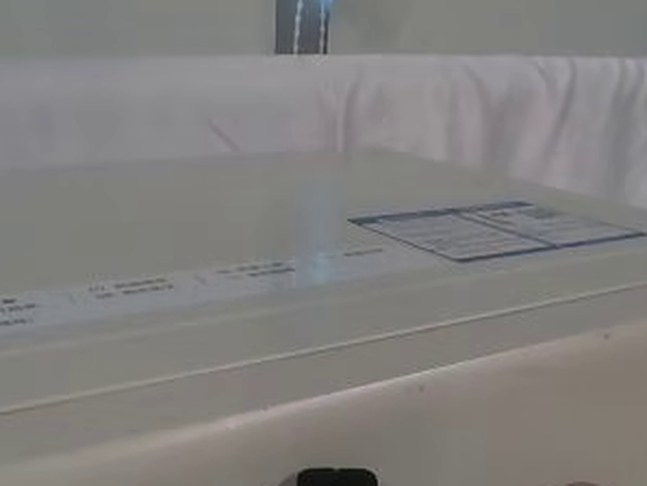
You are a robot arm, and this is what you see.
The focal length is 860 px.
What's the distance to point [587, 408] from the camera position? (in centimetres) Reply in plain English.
In this image, the depth of point [587, 408] is roughly 21.9 centimetres.
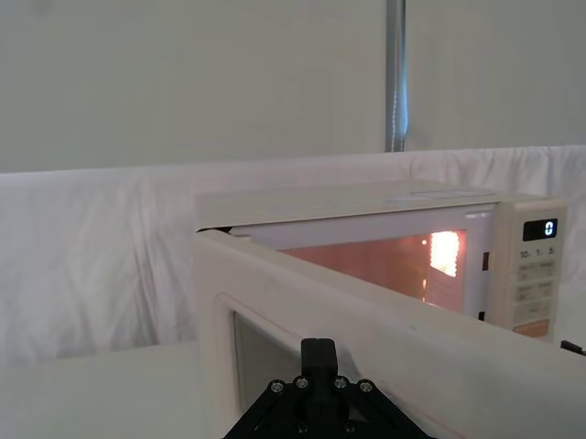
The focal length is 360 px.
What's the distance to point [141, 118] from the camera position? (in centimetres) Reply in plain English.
In this image, the depth of point [141, 118] is roughly 84.7 centimetres.
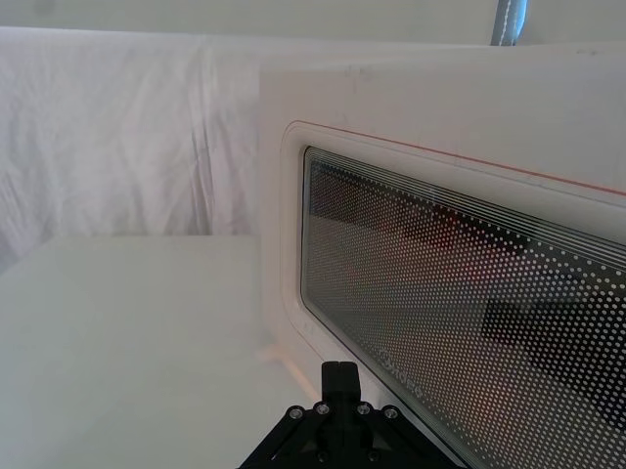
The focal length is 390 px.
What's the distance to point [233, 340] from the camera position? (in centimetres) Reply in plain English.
In this image, the depth of point [233, 340] is roughly 38.4 centimetres.
